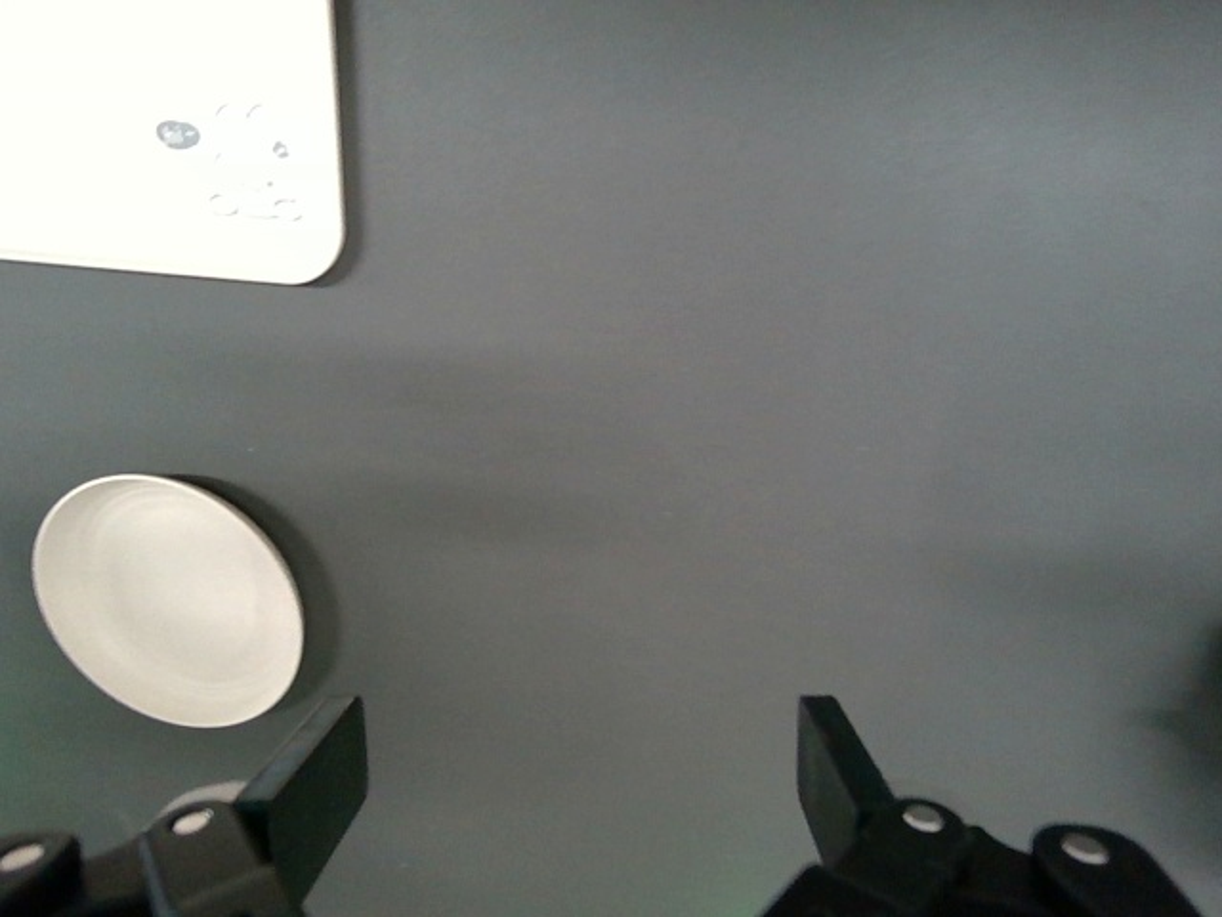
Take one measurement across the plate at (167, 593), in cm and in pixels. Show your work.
Physical size ≈ 19.9 cm
Opposite edges: (40, 526), (296, 672)
Size in pixels = √((296 − 40)² + (672 − 526)²) = 295 px
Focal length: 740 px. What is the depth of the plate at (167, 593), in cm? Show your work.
Distance = focal length × physical size / size in pixels = 740 × 19.9 / 295 = 49.9 cm
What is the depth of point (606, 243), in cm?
41.8
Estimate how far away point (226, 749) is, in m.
0.58
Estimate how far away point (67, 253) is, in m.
0.46
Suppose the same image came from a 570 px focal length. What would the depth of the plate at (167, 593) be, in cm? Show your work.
Distance = focal length × physical size / size in pixels = 570 × 19.9 / 295 = 38.5 cm
